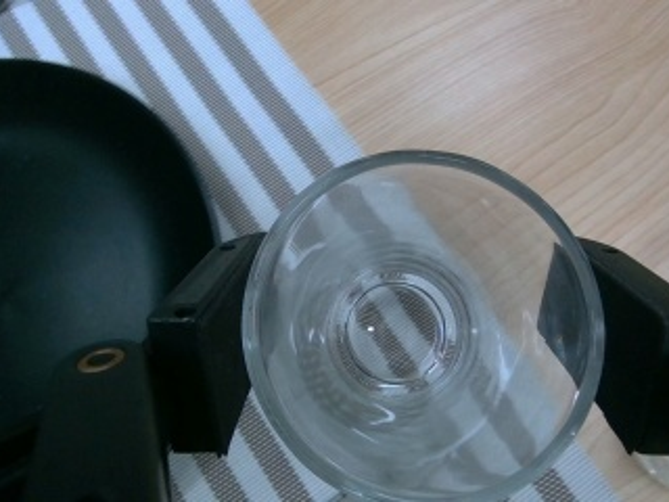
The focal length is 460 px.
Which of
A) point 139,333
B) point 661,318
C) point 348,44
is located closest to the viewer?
point 661,318

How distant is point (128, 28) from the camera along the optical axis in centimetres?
24.6

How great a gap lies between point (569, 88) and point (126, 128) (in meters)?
0.211

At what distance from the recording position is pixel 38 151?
22.5cm

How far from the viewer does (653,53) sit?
0.695 feet

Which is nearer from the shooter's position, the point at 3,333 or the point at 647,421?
the point at 647,421

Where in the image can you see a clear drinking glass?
(417, 323)

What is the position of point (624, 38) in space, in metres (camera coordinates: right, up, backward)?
(0.145, 0.106, -0.215)

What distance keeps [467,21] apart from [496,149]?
0.070m

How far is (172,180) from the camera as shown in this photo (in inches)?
8.11

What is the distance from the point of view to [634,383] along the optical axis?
0.073 meters

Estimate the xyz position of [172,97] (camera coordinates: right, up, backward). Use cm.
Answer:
(-8.1, 7.8, -23.6)

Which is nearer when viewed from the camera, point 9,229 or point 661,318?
point 661,318

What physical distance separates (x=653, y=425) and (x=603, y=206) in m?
0.156

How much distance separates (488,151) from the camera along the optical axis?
0.694 ft

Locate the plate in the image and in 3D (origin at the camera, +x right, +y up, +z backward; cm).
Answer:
(42, 241), at (-13.4, 0.4, -21.9)

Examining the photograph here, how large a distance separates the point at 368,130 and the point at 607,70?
12.2 centimetres

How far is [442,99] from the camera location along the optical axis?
0.719ft

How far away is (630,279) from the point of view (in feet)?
0.254
